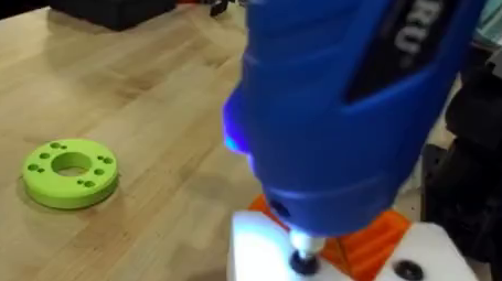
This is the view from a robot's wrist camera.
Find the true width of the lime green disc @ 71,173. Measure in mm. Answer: 84 mm
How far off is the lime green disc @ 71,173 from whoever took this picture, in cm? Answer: 40.6 cm
